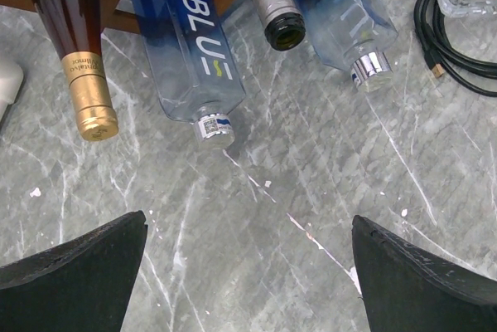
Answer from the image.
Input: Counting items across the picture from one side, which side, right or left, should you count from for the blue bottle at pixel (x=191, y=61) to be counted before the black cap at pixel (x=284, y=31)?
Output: left
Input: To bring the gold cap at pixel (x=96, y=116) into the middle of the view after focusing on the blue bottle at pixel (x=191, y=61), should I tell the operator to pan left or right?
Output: left
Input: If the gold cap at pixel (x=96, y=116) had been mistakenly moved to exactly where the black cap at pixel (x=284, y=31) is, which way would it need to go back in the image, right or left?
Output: left
